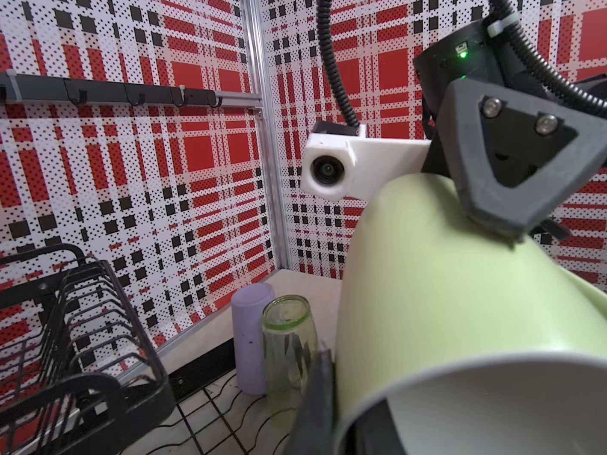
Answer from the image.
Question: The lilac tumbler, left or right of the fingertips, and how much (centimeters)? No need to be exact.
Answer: left by 13

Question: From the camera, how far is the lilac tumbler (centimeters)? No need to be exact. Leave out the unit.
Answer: 41

